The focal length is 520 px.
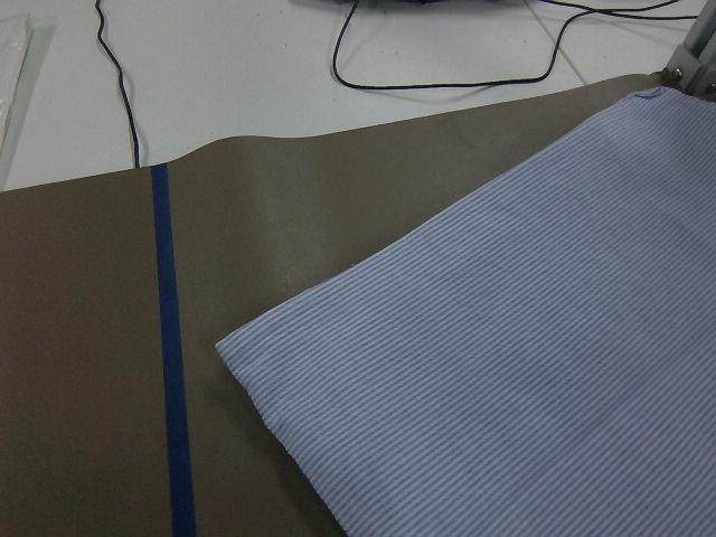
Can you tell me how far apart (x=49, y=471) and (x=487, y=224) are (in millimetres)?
256

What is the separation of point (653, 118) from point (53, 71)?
0.564 meters

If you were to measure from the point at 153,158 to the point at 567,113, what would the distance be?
0.355 meters

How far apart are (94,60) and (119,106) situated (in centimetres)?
8.3

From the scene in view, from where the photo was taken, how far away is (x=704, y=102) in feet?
1.186

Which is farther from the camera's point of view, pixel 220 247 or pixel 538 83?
pixel 538 83

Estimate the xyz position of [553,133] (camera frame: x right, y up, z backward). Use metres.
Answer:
(0.133, 0.094, -0.355)

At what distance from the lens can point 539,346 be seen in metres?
0.270

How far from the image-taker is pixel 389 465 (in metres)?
0.232

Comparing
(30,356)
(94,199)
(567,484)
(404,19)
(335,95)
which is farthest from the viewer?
(404,19)

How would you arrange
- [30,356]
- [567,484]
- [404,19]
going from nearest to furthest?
[567,484]
[30,356]
[404,19]

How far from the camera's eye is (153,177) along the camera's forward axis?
329 mm

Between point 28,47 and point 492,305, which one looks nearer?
point 492,305

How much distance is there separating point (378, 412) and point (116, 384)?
131 mm

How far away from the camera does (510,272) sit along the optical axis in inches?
11.60

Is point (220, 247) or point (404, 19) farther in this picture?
point (404, 19)

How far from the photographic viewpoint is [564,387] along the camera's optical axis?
258mm

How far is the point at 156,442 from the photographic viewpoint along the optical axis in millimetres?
244

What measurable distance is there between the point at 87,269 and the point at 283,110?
0.284m

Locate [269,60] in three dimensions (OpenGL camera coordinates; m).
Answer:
(-0.095, 0.225, -0.555)

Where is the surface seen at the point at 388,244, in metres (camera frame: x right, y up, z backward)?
(0.018, 0.016, -0.307)

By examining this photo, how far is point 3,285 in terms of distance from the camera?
11.30 inches

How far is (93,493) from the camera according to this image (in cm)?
23.2
